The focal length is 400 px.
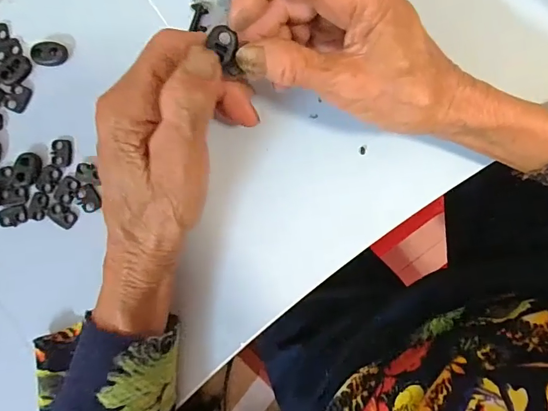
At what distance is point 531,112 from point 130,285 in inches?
8.93

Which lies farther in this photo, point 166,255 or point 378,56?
point 166,255

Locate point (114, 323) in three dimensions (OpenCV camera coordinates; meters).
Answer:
(-0.080, 0.060, 0.233)

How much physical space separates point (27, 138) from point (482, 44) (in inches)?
12.00

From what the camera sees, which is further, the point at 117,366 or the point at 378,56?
the point at 117,366

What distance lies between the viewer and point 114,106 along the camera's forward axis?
197mm

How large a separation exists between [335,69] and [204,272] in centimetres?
16.0

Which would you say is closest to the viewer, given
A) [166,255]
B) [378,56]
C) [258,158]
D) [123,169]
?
[378,56]

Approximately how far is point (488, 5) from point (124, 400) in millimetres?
317

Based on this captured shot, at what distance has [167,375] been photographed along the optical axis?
26.4 cm

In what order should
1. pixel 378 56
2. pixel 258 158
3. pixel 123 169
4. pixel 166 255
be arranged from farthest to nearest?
pixel 258 158, pixel 166 255, pixel 123 169, pixel 378 56

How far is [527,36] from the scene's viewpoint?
230mm

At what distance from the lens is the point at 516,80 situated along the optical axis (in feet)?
0.776

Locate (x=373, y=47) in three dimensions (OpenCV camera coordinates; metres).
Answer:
(0.048, -0.076, 0.182)

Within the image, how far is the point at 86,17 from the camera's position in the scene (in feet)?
0.925

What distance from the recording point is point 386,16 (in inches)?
7.15

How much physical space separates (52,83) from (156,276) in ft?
0.509

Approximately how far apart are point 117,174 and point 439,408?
254 millimetres

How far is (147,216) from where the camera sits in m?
0.210

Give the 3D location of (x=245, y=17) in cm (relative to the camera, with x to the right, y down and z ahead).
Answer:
(-1.2, -9.1, 19.3)

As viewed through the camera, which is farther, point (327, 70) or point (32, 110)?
point (32, 110)

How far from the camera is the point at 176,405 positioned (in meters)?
0.282

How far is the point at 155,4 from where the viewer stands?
10.81 inches
